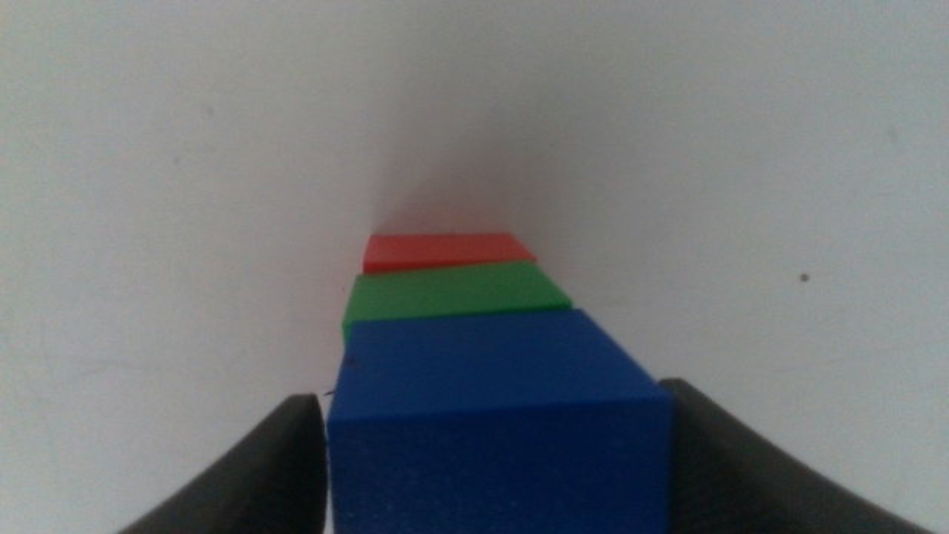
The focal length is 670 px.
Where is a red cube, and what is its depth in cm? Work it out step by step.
Location: (444, 248)
Edges: (365, 254), (528, 250)
Size in pixels = sqrt((528 - 365)**2 + (254 - 250)**2) = 163 px
True size ~ 5.4 cm
Depth = focal length * true size / size in pixels = 670 * 5.4 / 163 = 22.2 cm
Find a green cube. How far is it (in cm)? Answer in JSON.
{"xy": [444, 294], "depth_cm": 18.2}
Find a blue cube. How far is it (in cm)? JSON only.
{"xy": [497, 436], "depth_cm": 11.2}
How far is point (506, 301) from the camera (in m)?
0.177
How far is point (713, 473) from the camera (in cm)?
9.4
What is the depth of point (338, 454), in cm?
10.7
